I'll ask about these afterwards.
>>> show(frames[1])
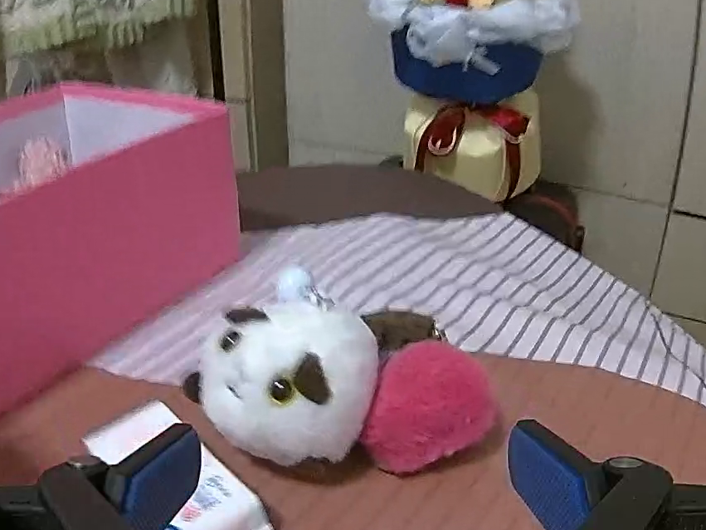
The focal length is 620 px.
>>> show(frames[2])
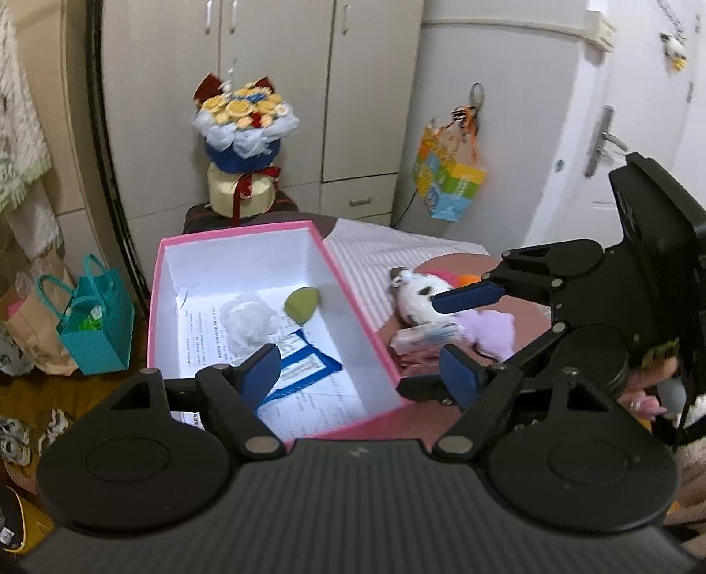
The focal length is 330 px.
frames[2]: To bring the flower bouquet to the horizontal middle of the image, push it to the right.
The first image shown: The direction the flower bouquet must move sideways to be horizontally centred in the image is left.
